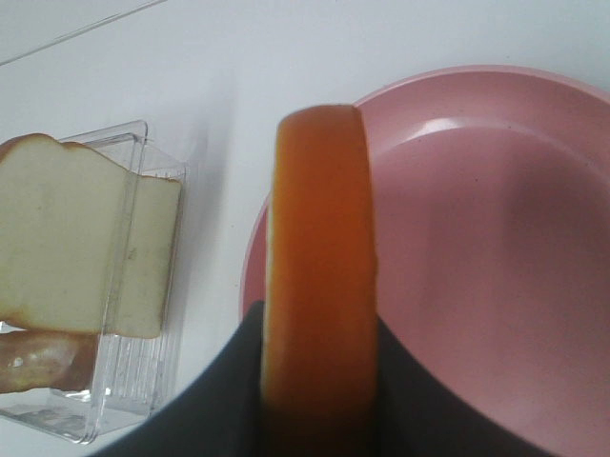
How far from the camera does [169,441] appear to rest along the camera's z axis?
0.062m

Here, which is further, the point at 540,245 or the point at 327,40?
the point at 327,40

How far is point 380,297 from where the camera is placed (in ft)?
0.784

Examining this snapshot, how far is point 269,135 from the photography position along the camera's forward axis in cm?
31.3

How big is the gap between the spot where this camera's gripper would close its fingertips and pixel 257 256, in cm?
14.2

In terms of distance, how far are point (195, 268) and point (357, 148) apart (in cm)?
24.7

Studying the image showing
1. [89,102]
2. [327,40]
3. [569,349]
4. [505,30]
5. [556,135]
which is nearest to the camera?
[569,349]

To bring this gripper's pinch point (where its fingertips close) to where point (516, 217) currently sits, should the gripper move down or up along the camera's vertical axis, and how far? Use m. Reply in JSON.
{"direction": "up", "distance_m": 0.029}

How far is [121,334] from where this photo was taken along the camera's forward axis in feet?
0.943

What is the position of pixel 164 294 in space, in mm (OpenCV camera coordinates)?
(-94, 55, 319)

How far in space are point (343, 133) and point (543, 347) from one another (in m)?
0.158

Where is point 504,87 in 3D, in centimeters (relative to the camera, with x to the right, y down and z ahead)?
(9.1, -5.7, 21.9)

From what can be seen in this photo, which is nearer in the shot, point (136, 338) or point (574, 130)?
point (574, 130)

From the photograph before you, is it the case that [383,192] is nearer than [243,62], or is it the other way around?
[383,192]

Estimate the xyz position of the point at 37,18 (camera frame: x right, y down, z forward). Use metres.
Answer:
(-0.293, -0.212, 0.528)

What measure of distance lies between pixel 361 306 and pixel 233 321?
8.86 inches

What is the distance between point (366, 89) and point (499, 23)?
77mm

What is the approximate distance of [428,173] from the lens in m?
0.242

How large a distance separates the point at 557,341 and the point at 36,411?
321mm

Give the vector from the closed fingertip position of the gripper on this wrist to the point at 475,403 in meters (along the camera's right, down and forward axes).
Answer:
(0.073, 0.051, 0.087)

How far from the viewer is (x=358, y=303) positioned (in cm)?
7.9

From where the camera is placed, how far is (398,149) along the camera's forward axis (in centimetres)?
25.5

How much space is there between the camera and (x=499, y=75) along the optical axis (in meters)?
0.215

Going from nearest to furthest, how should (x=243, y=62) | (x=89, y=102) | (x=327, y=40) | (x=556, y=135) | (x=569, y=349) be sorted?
(x=569, y=349), (x=556, y=135), (x=327, y=40), (x=243, y=62), (x=89, y=102)

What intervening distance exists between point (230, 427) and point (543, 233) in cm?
18.3

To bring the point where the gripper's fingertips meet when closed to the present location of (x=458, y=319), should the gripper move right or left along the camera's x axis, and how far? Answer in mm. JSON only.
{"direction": "right", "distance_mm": 70}

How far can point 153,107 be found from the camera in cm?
38.2
